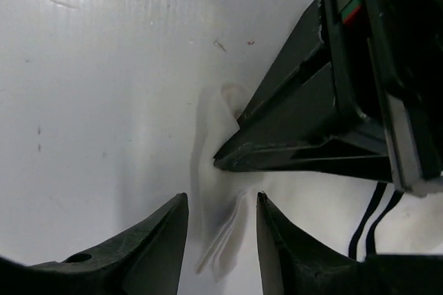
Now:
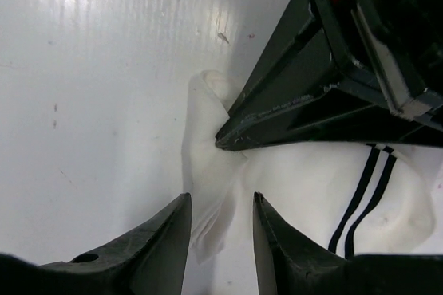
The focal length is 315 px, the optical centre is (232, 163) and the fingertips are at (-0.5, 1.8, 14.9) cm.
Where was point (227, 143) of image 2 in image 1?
[226, 166]
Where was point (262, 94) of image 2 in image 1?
[261, 123]
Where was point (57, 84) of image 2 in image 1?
[38, 105]
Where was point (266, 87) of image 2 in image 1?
[265, 115]
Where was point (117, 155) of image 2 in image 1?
[110, 177]
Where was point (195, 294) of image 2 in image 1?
out of view
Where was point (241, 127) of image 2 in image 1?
[238, 153]
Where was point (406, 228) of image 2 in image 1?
[431, 221]
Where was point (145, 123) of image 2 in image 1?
[138, 142]
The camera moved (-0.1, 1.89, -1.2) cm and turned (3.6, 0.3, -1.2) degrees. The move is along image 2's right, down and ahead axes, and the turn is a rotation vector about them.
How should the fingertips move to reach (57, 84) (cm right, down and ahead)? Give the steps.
In image 1: (38, 105)
Lens distortion: small
Corrected for the turn = (38, 105) rotated by (-3.6, -0.3, 1.2) degrees = (39, 121)
Disparity in y = 121 − 84 = 37 px
Pixels from centre = 121 − 163 = -42 px
Depth = (focal length × move down − pixels from centre × move ahead) / disparity = (315 × 1.89 − (-42) × (-1.2)) / 37 = (595.35 − 50.4) / 37 = 544.95 / 37 = 14.7 cm
Right of the camera = (x − centre x) × depth / focal length = (57 − 232) × 14.7 / 315 = -8.2 cm
Down from the camera = (y − centre y) × depth / focal length = (84 − 163) × 14.7 / 315 = -3.7 cm
Offset = (right, down, depth) − fingertips = (-8.2, -3.7, 14.7) − (-0.5, 1.8, 14.9) = (-7.7, -5.5, -0.2) cm
Would closing now pinch that exact spot? no
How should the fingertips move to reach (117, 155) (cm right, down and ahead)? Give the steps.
In image 1: (110, 177)
Lens distortion: small
Corrected for the turn = (110, 177) rotated by (-3.6, -0.3, 1.2) degrees = (107, 194)
Disparity in y = 194 − 155 = 39 px
Pixels from centre = 194 − 163 = 31 px
Depth = (focal length × move down − pixels from centre × move ahead) / disparity = (315 × 1.89 − 31 × (-1.2)) / 39 = (595.35 − (-37.2)) / 39 = 632.55 / 39 = 16.2 cm
Right of the camera = (x − centre x) × depth / focal length = (117 − 232) × 16.2 / 315 = -5.9 cm
Down from the camera = (y − centre y) × depth / focal length = (155 − 163) × 16.2 / 315 = -0.4 cm
Offset = (right, down, depth) − fingertips = (-5.9, -0.4, 16.2) − (-0.5, 1.8, 14.9) = (-5.4, -2.2, 1.3) cm
Would closing now pinch that exact spot? no
